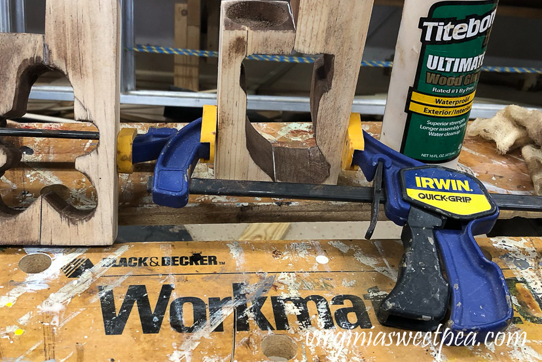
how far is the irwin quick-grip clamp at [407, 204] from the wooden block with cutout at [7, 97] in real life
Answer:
25.7cm
